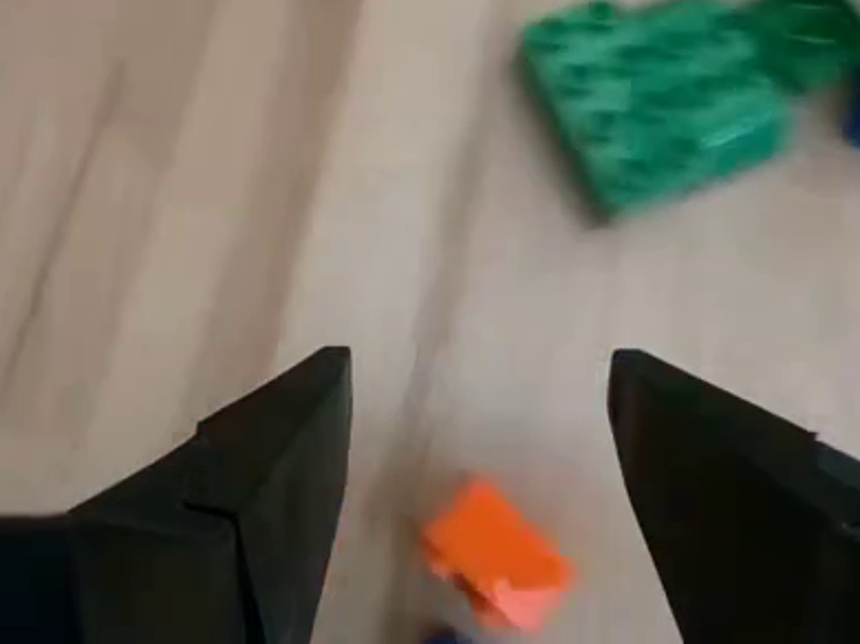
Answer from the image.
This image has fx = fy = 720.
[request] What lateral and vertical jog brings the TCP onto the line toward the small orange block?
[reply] Just 0.6 cm right and 6.7 cm down.
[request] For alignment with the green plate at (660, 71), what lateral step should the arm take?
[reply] Close to 5.8 cm right.
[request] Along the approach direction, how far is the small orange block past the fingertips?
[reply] 3.4 cm or so.
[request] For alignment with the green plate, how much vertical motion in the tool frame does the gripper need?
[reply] Moving 3.2 cm up aligns it.
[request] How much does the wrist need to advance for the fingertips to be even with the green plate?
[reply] 11.5 cm or so.
